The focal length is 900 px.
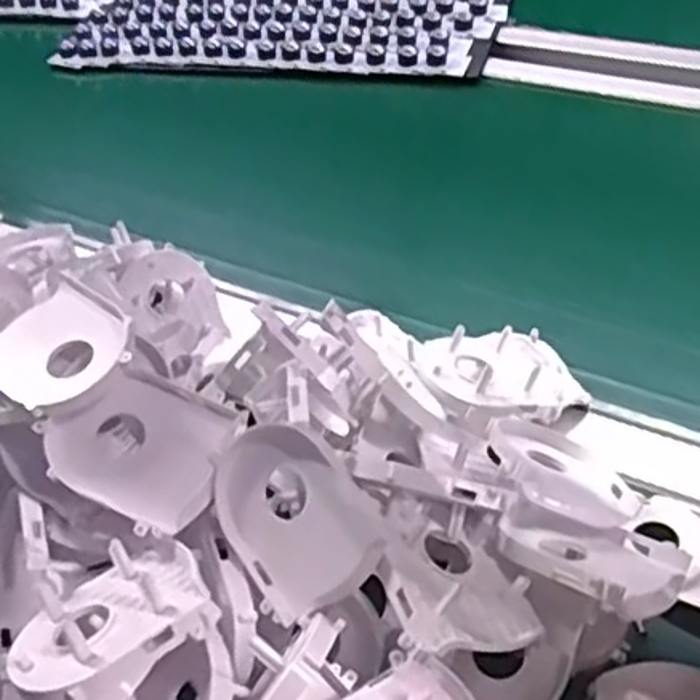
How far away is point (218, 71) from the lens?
904mm

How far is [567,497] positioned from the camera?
0.45 m

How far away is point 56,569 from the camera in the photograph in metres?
0.40

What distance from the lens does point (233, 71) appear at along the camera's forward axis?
36.10 inches

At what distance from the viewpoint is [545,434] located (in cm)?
49.0

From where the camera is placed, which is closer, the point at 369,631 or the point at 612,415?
the point at 369,631

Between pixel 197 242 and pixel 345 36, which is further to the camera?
pixel 197 242

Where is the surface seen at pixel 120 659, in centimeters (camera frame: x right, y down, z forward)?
(-8.8, 11.9, 35.0)

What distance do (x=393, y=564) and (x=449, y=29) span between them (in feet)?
2.19

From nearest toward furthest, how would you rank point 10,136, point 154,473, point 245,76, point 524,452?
1. point 154,473
2. point 524,452
3. point 245,76
4. point 10,136

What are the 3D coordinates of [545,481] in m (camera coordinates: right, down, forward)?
(0.098, 0.066, 0.455)

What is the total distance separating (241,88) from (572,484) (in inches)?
23.96

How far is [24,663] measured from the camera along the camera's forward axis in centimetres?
36.1

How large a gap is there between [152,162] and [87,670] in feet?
2.56

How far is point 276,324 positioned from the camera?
0.47 metres

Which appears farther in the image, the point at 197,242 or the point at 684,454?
the point at 197,242

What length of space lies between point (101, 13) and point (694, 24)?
78.5cm

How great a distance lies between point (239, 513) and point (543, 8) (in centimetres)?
106.5

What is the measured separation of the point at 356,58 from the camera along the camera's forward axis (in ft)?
2.90

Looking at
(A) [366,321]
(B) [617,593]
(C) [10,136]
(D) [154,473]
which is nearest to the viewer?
(B) [617,593]

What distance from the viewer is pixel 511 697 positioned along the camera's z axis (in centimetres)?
39.7

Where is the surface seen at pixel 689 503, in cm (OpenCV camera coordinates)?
(17.8, 8.1, 47.4)

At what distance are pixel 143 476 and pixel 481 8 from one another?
2.322 ft
